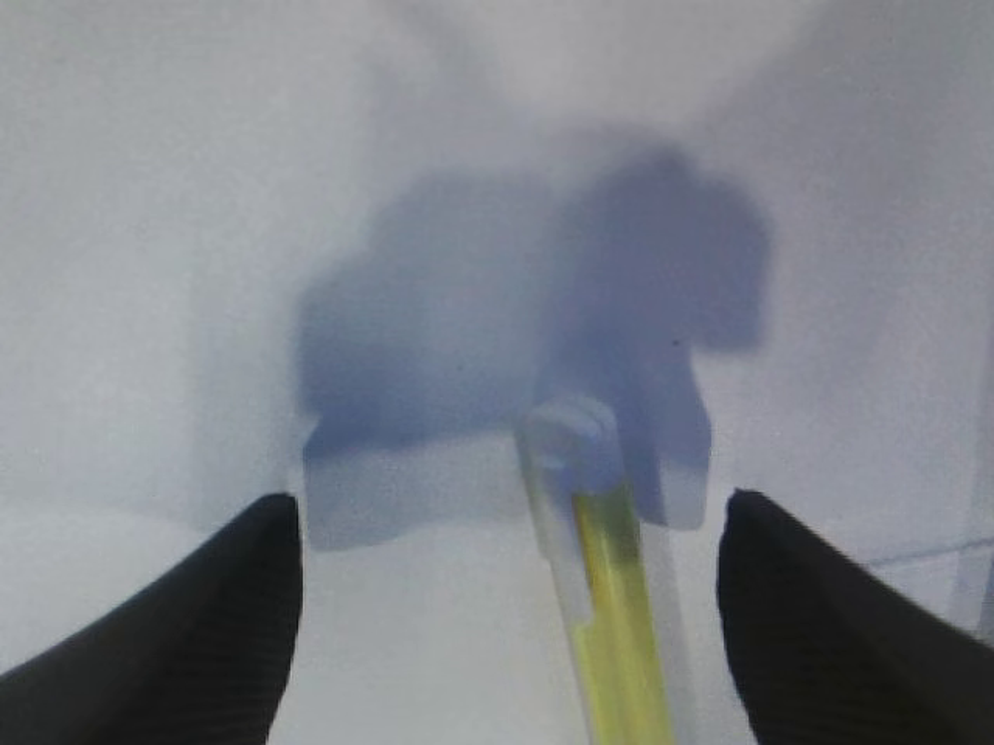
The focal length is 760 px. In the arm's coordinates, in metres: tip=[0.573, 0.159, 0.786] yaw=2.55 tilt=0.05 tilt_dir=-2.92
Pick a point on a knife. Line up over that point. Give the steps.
Knife: pixel (609, 607)
Spot straight below the gripper: (509, 515)
Error right in the image ≈ 0.016 m
Error up in the image ≈ -0.011 m
Image right, in the arm's axes = (cos(yaw), sin(yaw)) = (cos(2.55), sin(2.55)) = (-0.830, 0.558)
Image up, in the arm's axes = (-sin(yaw), cos(yaw)) = (-0.558, -0.830)
Move = error right × image right + error up × image up = 0.016 × (-0.830, 0.558) + (-0.011) × (-0.558, -0.830) = (-0.007, 0.018) m
New position = tip + move = (0.573, 0.159) + (-0.007, 0.018) = (0.566, 0.177) m
Distance to move = √((-0.007)² + 0.018²) = 0.019 m
Lined up before the move (within 0.02 m)? 0.019 < 0.02, so yes
